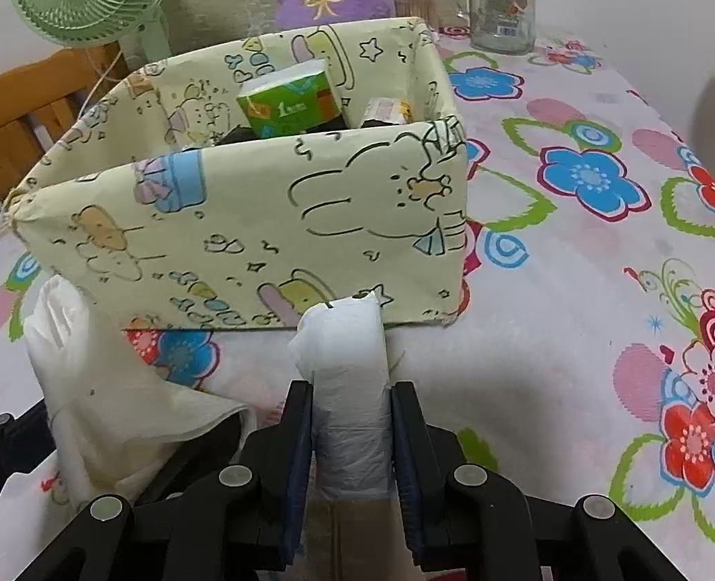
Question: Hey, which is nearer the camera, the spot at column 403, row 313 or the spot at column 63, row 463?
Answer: spot at column 63, row 463

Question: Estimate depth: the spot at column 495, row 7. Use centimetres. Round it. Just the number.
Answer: 38

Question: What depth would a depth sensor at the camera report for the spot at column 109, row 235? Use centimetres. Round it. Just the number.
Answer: 14

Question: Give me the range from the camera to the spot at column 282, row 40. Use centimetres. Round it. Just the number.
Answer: 22

